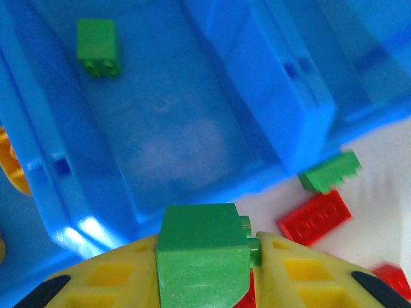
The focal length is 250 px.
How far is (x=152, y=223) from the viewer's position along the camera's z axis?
19.0 centimetres

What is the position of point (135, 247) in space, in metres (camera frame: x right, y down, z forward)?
(-0.022, 0.030, 0.080)

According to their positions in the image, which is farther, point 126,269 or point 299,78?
point 299,78

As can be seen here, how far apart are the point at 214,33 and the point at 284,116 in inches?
4.36

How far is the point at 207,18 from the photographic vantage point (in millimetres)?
230

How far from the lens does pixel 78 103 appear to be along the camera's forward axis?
0.665ft

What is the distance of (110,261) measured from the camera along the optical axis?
0.234 feet

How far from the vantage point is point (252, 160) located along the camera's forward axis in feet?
0.825

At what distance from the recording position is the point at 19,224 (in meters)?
0.220

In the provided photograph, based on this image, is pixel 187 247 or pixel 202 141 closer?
pixel 187 247

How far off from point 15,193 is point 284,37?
25.3 cm

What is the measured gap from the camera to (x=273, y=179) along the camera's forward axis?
199 mm

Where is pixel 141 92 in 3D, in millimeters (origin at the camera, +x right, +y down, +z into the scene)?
(-64, -60, 250)

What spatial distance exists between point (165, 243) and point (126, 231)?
112 millimetres

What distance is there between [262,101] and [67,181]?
14.1 centimetres

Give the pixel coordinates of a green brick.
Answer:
(202, 247)

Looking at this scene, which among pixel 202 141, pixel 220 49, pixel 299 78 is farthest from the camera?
pixel 202 141

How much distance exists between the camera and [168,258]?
2.89 inches
